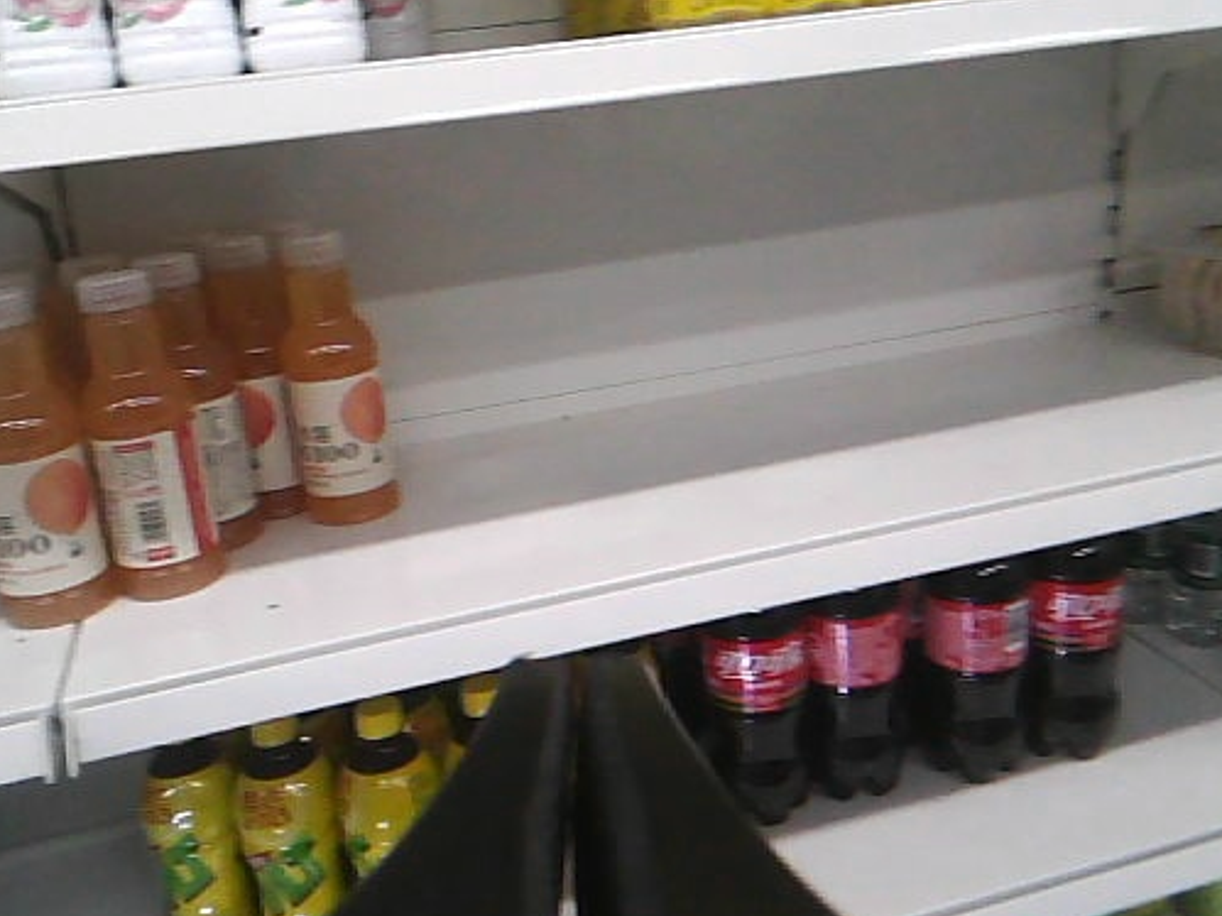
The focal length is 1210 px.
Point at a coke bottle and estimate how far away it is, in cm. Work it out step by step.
Position in the image: (1076, 579)
Opposite edges: (1032, 644), (1117, 649)
Apparent size = √((1117 − 1032)² + (649 − 644)²) = 85 px
Real size ≈ 6.6 cm
Depth = focal length × real size ÷ apparent size = 1210 × 6.6 ÷ 85 = 94.0 cm
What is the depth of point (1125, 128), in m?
1.082
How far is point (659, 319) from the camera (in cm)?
102.5
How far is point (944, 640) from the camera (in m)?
0.938
